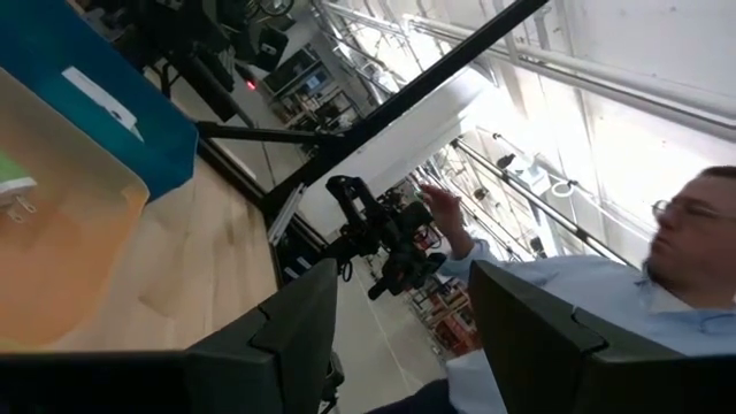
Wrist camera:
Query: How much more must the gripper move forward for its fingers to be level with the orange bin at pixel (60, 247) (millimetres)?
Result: 119 mm
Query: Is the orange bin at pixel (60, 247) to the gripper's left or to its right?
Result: left
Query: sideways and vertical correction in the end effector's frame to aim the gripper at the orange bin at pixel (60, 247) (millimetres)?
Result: left 212 mm and down 49 mm
